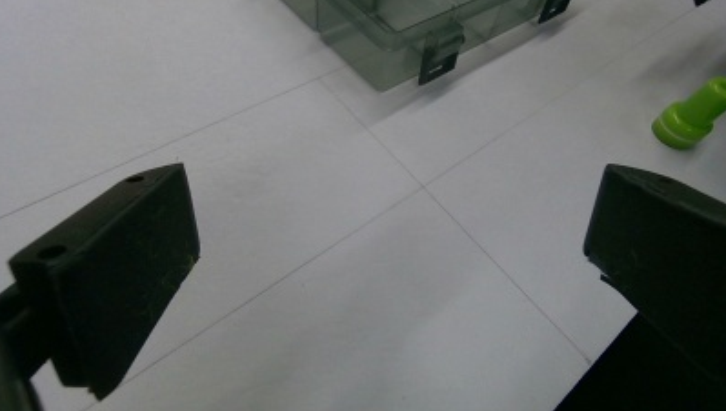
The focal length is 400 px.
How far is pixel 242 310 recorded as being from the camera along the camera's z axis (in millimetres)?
161

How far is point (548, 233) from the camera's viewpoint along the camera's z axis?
19.6 centimetres

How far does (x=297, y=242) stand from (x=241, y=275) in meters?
0.028

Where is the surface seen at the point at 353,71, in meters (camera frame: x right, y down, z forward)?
(-0.006, -0.081, 0.240)

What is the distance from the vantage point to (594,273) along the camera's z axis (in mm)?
187

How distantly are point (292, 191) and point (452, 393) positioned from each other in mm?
113

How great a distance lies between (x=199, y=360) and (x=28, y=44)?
0.208 metres

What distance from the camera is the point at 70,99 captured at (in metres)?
0.206

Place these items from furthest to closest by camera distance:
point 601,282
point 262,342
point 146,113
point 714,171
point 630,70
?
point 630,70, point 714,171, point 146,113, point 601,282, point 262,342

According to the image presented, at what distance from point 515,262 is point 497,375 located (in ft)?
0.174

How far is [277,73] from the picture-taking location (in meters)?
0.233

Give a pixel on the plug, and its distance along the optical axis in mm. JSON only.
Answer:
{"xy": [694, 117], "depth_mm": 222}

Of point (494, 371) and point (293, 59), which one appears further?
point (293, 59)

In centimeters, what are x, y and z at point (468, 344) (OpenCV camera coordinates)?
(4.4, 5.8, 16.4)

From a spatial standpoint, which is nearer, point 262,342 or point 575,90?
point 262,342

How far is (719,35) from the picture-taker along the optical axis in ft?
1.002

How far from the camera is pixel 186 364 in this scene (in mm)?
148

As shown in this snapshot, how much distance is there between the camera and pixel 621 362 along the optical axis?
6.56 inches
